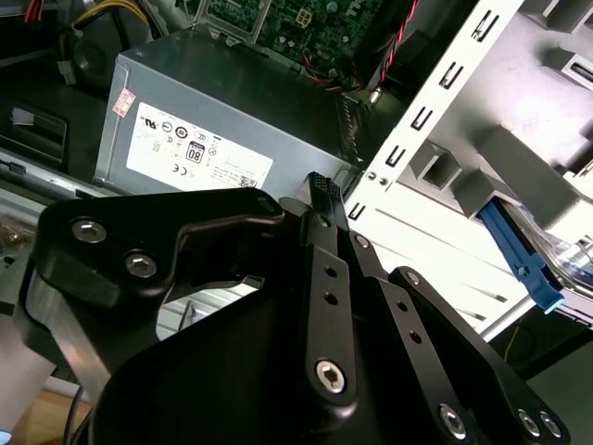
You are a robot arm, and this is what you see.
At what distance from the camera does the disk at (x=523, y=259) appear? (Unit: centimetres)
28.2 centimetres.
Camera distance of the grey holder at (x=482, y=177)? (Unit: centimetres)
35.6 centimetres.
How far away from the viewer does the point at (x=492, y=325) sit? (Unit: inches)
19.4 inches.
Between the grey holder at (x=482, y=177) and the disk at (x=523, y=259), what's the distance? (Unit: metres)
0.103 metres.
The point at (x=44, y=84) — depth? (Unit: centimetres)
31.1 centimetres.
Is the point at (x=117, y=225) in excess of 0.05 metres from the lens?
Yes.
